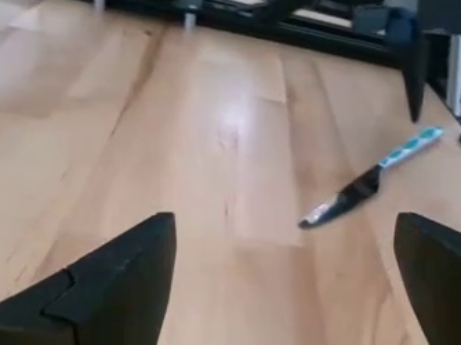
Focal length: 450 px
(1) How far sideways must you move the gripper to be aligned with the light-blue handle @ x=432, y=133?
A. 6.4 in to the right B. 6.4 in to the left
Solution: A
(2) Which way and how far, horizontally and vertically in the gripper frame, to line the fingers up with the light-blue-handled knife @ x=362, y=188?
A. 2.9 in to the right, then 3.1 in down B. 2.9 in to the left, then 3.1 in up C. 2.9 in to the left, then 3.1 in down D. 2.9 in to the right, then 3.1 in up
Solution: A
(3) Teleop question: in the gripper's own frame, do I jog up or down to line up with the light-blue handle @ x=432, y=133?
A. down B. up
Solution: A
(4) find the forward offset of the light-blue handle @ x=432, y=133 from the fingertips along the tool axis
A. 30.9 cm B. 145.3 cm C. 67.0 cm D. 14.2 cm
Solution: A
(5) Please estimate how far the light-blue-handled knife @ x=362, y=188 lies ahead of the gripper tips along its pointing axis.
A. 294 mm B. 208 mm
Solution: B
